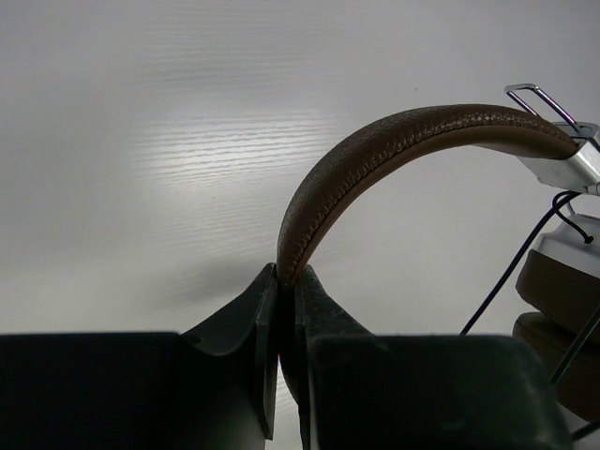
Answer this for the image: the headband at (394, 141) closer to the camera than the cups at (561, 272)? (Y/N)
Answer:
Y.
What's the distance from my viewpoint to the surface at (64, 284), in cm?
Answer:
The surface at (64, 284) lies at roughly 24.0 cm from the camera.
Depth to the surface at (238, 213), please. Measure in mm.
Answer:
From the viewpoint of this photo, the surface at (238, 213) is 293 mm away.
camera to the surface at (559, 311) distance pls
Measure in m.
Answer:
The camera sees the surface at (559, 311) at a depth of 0.162 m.
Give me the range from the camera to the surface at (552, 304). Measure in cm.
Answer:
The z-distance from the camera to the surface at (552, 304) is 16.4 cm.
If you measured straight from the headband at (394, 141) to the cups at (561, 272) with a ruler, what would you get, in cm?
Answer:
Straight-line distance, the headband at (394, 141) to the cups at (561, 272): 10.9 cm.
